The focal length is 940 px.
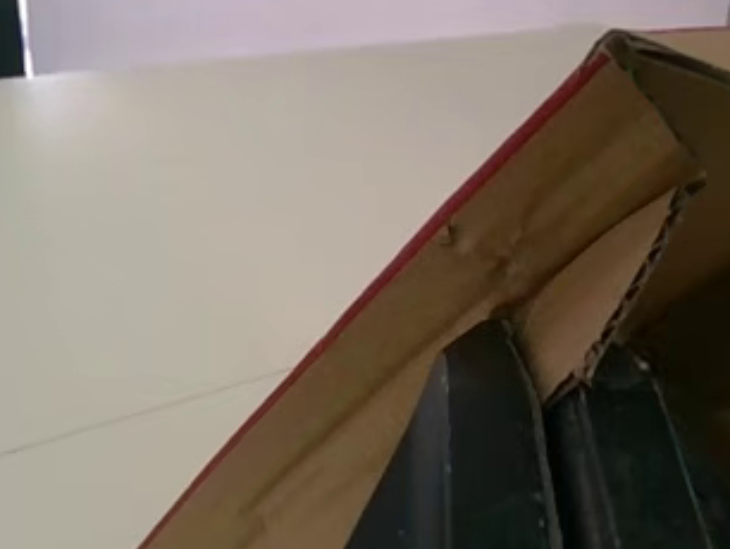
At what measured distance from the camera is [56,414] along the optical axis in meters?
0.326

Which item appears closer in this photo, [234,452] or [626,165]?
[626,165]

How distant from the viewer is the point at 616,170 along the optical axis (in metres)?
0.087

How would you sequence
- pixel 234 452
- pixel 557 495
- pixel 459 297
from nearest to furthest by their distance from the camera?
1. pixel 557 495
2. pixel 459 297
3. pixel 234 452

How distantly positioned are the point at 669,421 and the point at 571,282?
0.023 metres

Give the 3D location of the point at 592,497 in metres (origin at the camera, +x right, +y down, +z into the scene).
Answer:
(0.016, 0.016, 0.065)

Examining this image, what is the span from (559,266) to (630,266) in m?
0.012

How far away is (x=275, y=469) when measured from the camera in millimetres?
140

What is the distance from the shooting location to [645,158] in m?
0.085

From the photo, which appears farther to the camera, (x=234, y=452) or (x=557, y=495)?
(x=234, y=452)

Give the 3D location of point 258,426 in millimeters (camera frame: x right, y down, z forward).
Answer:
(-15, 22, 139)

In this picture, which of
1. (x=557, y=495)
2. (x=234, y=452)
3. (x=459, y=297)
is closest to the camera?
(x=557, y=495)

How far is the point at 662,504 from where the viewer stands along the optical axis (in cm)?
6.4

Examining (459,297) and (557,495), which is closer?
(557,495)

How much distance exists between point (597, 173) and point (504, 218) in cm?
1.2

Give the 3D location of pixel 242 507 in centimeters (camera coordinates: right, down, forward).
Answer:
(-1.9, 3.7, 15.0)

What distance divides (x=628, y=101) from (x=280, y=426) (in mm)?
74

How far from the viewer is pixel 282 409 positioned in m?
0.134

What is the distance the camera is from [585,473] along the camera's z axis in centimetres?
6.7

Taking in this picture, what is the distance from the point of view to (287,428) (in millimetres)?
135

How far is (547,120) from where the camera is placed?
88 mm

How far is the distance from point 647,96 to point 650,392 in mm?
29

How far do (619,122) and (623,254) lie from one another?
1.2 cm
